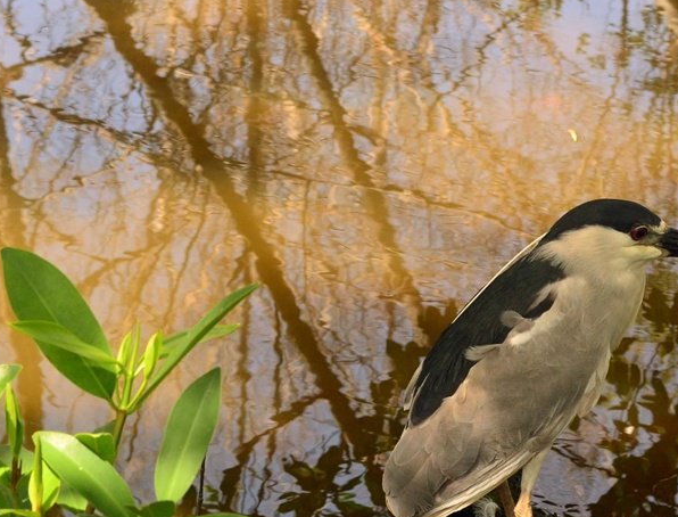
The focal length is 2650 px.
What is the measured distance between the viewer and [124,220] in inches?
390

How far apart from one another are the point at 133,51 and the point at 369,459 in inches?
198

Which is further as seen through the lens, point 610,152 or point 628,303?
point 610,152

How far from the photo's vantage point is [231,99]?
11440 millimetres

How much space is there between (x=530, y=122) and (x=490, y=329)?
508 cm

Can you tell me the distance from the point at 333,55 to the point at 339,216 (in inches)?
97.1

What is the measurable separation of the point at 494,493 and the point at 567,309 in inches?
44.1

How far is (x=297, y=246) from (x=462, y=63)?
3.04 m

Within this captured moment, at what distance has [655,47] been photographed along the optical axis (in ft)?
41.6

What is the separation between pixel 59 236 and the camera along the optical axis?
9.71 m

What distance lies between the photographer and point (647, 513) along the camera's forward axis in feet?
23.6

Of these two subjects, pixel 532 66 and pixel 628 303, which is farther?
pixel 532 66

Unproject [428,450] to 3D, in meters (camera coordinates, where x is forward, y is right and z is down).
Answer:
(6.26, 0.21, 0.45)

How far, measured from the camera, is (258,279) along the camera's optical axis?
9.14m

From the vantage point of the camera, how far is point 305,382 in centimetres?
828

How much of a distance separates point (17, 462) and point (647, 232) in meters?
2.52

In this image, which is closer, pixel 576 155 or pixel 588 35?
pixel 576 155

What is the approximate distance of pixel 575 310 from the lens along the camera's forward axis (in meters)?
6.48

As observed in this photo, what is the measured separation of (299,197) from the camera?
33.4 ft

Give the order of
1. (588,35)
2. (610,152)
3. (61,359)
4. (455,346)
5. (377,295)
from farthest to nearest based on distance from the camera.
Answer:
(588,35) → (610,152) → (377,295) → (455,346) → (61,359)

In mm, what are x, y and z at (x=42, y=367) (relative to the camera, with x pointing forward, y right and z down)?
(8381, -938, 344)

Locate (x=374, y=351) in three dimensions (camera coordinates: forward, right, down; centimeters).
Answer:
(857, 12, 30)

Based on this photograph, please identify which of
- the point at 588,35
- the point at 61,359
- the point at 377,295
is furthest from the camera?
the point at 588,35
